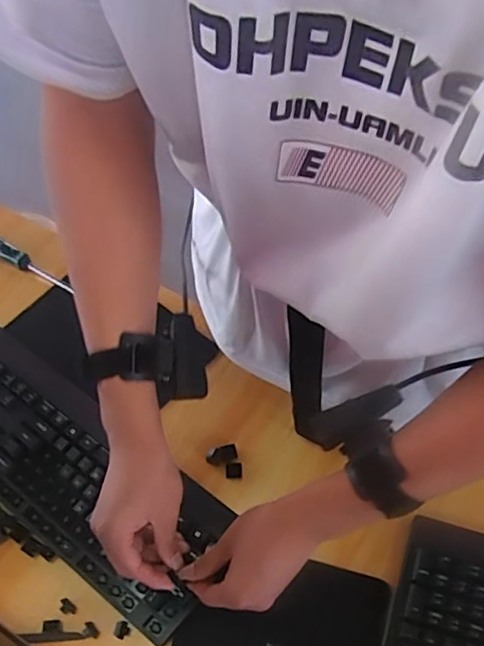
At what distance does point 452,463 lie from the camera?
350 millimetres

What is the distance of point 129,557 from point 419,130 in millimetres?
345

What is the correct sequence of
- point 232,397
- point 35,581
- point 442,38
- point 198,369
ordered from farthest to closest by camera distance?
point 232,397 → point 35,581 → point 198,369 → point 442,38

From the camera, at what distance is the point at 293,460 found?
0.597m

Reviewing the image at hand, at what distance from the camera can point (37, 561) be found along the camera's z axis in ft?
1.756

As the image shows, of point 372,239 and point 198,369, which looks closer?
point 372,239

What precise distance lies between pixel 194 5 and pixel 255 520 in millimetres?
317

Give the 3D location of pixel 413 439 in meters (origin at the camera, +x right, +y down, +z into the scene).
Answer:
(0.117, 0.083, 0.373)

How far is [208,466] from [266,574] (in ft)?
0.699

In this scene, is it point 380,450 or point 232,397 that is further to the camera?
point 232,397

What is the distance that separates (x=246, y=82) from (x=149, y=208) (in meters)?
0.168

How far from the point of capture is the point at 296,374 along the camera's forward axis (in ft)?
1.658

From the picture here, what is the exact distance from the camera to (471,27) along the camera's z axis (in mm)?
238

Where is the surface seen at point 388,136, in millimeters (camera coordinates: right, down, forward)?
(70, -82, 298)

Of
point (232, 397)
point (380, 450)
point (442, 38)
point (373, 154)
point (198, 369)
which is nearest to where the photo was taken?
point (442, 38)

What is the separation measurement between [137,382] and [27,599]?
0.287 meters

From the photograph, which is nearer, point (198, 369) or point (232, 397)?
point (198, 369)

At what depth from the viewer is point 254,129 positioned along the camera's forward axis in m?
0.311

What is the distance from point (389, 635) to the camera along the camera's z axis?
18.59 inches

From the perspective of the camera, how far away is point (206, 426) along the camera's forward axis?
0.620 meters

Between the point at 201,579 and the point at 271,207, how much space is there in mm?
293

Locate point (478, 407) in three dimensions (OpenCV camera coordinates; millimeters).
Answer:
(150, 58, 352)

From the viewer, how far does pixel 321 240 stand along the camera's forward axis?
0.362m
